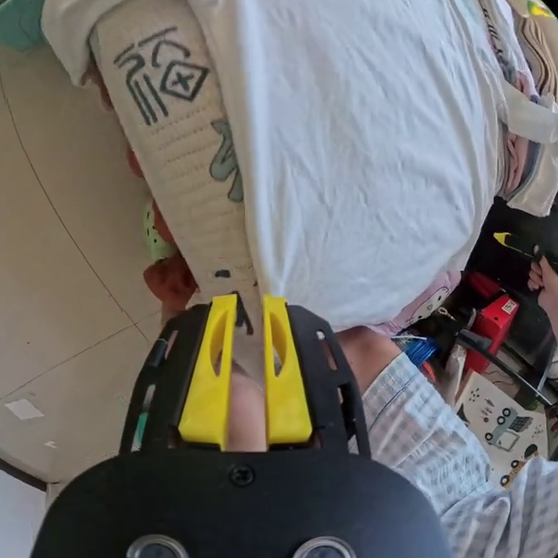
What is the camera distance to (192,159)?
0.537ft

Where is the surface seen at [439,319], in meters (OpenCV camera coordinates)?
(0.725, 0.167, 0.906)

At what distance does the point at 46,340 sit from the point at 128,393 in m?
0.407

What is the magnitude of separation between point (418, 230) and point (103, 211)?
2.276 ft

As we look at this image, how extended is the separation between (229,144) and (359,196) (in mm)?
131

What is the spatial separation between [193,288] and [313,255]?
0.745ft

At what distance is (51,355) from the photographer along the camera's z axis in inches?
21.77

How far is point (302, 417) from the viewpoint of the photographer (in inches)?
2.52

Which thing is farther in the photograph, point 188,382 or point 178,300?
point 178,300

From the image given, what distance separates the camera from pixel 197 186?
6.99 inches

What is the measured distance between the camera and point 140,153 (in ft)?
0.534

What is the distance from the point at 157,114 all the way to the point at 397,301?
14.04 inches

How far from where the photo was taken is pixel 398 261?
0.281 meters

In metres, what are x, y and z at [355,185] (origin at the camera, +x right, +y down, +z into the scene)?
(0.075, -0.089, 0.209)

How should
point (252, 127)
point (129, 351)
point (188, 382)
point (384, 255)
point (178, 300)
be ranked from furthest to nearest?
point (129, 351)
point (178, 300)
point (384, 255)
point (252, 127)
point (188, 382)

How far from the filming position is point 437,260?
1.097 ft

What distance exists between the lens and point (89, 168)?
16.97 inches

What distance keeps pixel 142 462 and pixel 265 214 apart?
173mm

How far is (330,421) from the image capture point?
0.063 metres

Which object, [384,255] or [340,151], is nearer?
[340,151]

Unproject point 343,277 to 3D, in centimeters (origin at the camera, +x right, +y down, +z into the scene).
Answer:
(7.1, -0.2, 25.2)

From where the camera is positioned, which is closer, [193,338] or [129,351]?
[193,338]

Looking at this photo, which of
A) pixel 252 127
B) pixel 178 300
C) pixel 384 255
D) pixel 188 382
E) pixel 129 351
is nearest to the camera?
pixel 188 382
